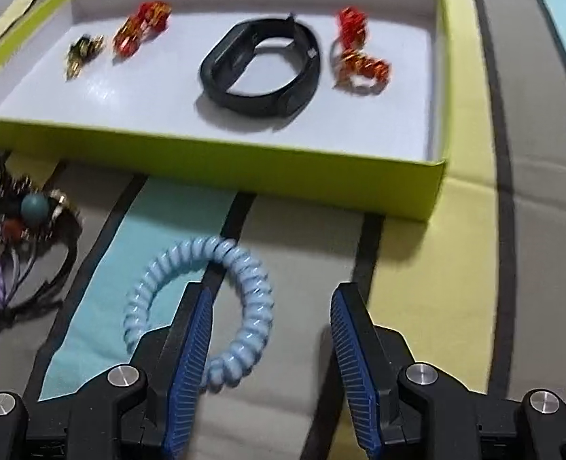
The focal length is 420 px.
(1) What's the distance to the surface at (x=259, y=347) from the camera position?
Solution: 129 mm
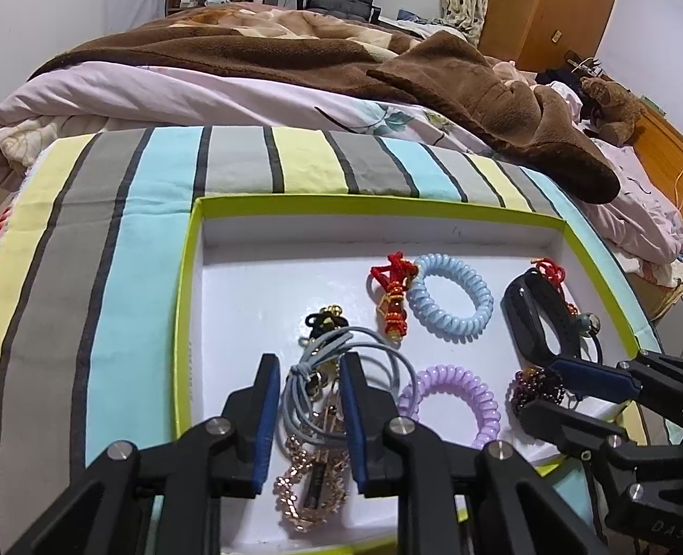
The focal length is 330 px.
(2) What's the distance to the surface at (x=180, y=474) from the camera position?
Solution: 57 mm
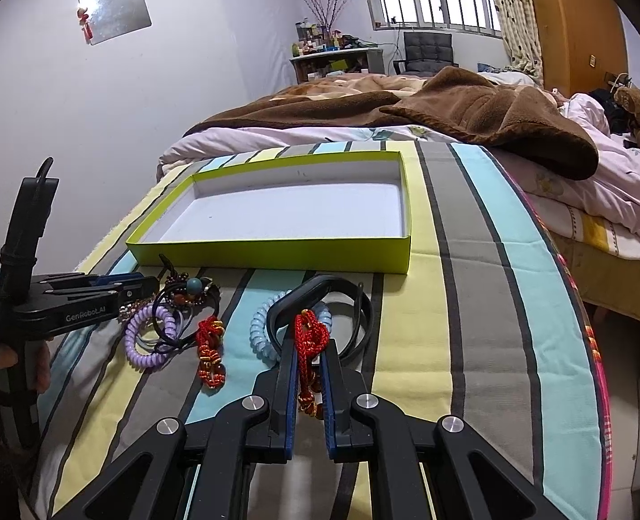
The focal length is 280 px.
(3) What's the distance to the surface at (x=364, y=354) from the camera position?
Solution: 153 mm
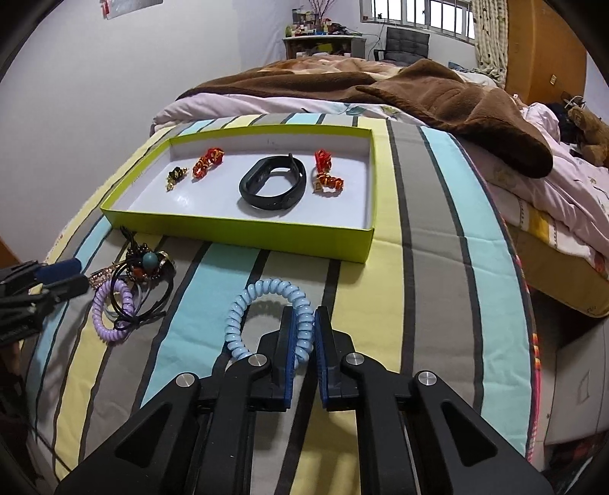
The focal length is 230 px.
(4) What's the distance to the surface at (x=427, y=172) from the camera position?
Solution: 218 mm
